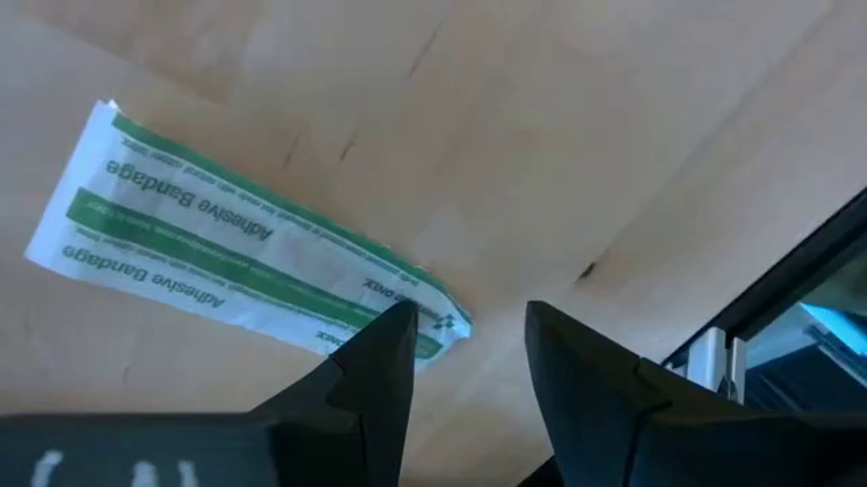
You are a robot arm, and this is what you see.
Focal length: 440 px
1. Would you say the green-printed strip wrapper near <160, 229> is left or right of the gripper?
left
